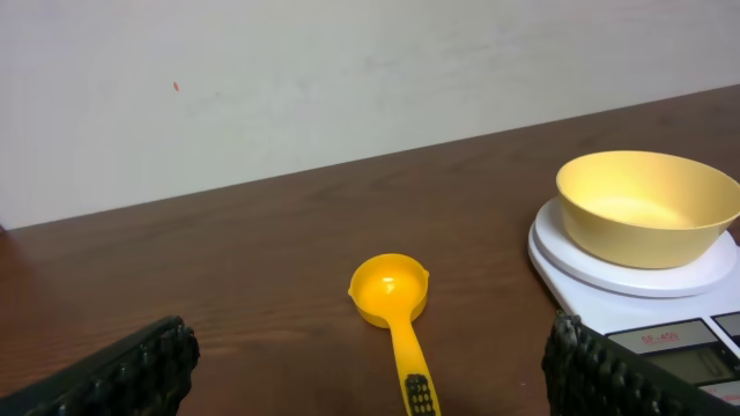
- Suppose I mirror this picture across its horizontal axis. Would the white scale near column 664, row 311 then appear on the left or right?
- Right.
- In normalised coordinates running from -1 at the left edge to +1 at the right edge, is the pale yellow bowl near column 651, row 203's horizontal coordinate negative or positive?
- Positive.
